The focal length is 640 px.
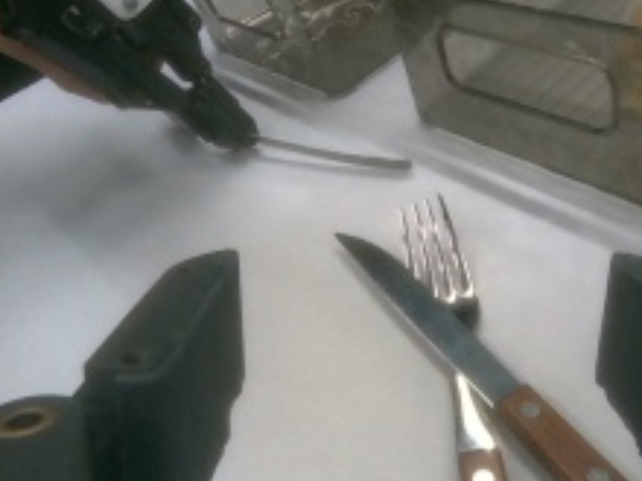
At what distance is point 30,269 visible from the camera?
0.341 metres

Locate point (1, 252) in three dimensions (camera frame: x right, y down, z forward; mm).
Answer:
(-176, 7, 363)

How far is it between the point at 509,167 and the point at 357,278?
8.6cm

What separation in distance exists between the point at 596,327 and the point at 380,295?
82mm

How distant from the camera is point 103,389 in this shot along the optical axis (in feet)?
0.226

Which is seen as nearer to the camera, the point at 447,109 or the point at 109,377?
the point at 109,377

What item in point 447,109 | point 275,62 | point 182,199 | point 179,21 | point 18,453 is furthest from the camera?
point 275,62

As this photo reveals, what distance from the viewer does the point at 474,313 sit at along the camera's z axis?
0.230 meters

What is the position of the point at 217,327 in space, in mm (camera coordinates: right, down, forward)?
(-14, 12, 87)

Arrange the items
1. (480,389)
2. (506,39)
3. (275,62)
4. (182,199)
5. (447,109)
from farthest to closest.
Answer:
(275,62), (182,199), (447,109), (506,39), (480,389)

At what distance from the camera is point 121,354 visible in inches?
2.84

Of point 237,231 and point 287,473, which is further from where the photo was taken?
point 237,231

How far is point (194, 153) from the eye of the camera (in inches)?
14.70

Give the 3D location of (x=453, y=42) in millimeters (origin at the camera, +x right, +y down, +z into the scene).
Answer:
(58, -86, 273)

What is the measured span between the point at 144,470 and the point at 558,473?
0.140 m

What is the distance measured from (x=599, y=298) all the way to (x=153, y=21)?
0.236m

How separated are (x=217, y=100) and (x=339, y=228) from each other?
4.15 inches

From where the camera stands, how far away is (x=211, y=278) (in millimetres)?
90

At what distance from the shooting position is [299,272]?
0.276m

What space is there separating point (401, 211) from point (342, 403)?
9.7 centimetres

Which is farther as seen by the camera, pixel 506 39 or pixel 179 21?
pixel 179 21

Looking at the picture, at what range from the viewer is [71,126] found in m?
0.447

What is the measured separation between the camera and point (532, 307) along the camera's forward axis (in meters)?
0.224
